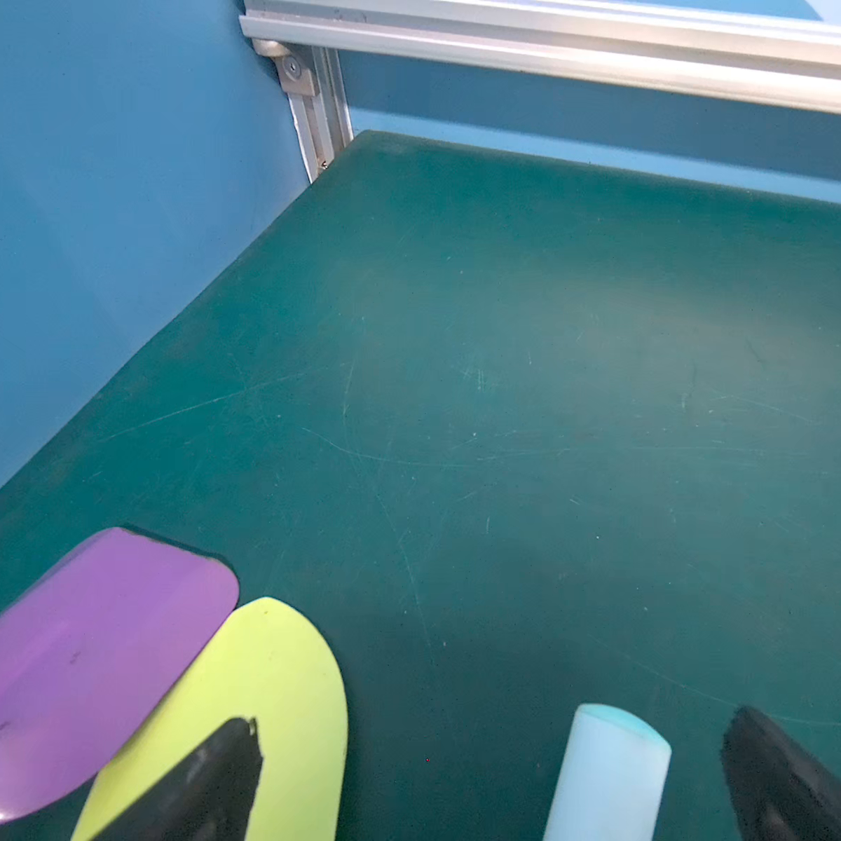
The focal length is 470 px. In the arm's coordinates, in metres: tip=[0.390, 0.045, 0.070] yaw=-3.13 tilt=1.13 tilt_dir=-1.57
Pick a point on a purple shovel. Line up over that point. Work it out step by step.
Purple shovel: pixel (8, 728)
Going straight down, the gripper lands at: (476, 781)
Error right in the image ≈ -0.137 m
Error up in the image ≈ 0.012 m
Image right, in the arm's axes = (cos(yaw), sin(yaw)) = (cos(-3.13), sin(-3.13)) = (-1.000, -0.012)
Image up, in the arm's axes = (-sin(yaw), cos(yaw)) = (0.012, -1.000)
Move = error right × image right + error up × image up = -0.137 × (-1.000, -0.012) + 0.012 × (0.012, -1.000) = (0.137, -0.010) m
New position = tip + move = (0.390, 0.045) + (0.137, -0.010) = (0.527, 0.035) m
Distance to move = √(0.137² + (-0.010)²) = 0.137 m
Already lined up (within 0.02 m)? 0.137 ≥ 0.02, so no
